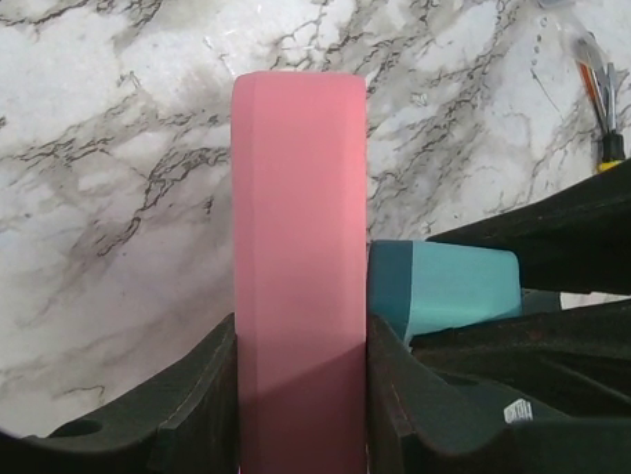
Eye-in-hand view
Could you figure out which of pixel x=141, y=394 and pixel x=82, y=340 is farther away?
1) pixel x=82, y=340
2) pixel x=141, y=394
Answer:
1
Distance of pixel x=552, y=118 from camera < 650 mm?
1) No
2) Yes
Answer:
2
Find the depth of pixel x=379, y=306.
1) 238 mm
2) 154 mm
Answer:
2
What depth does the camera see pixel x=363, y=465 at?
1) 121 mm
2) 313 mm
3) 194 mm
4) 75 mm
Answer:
1
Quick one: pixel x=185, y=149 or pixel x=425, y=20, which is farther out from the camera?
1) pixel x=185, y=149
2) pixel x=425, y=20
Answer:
2
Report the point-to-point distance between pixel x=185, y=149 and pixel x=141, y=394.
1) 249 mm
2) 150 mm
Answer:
2
